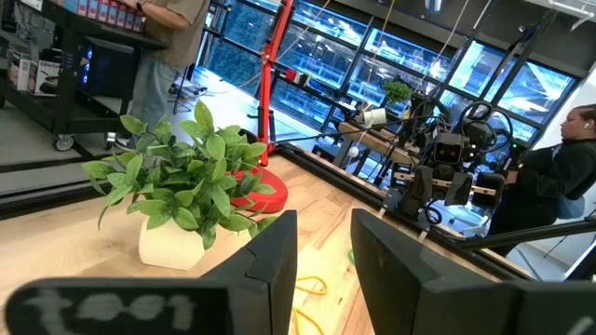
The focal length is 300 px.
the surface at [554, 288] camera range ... 3.6 centimeters.
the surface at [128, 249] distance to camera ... 31.4 centimeters.
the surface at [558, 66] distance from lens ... 349.7 centimeters.
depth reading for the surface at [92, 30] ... 151.8 centimeters.
